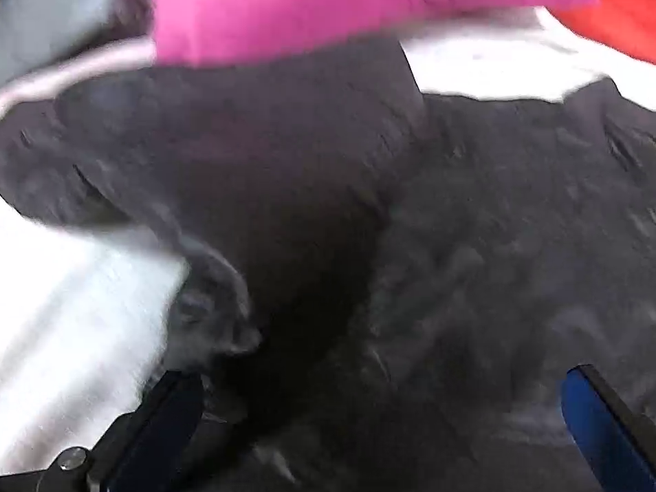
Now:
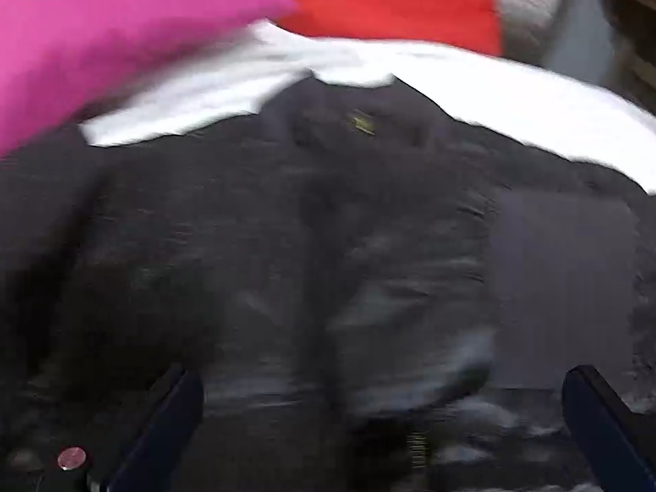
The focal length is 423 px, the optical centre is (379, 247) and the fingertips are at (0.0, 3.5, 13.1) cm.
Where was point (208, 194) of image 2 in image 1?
[534, 181]
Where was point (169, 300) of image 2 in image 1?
[489, 296]
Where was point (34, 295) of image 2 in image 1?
[336, 245]
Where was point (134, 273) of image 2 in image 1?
[456, 251]
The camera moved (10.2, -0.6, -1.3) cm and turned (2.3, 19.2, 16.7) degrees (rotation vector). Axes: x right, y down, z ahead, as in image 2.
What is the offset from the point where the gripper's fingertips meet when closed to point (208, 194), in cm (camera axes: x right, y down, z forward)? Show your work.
In image 1: (534, 181)
Lens distortion: too large to triangulate
Estimated depth ≈ 24.2 cm
Right of the camera ≈ -10.5 cm
Down from the camera ≈ -3.2 cm
From the fingertips = (right, down, depth) - fingertips = (-10.5, -3.2, 24.2) - (0.0, 3.5, 13.1) = (-10.5, -6.7, 11.1) cm
Between the fingers? no
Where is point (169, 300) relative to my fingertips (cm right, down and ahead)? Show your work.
In image 1: (489, 296)
Lens distortion: too large to triangulate
Estimated depth ≈ 18.9 cm
Right of the camera ≈ -10.3 cm
Down from the camera ≈ 2.6 cm
From the fingertips = (right, down, depth) - fingertips = (-10.3, 2.6, 18.9) - (0.0, 3.5, 13.1) = (-10.3, -0.9, 5.8) cm
Between the fingers? no
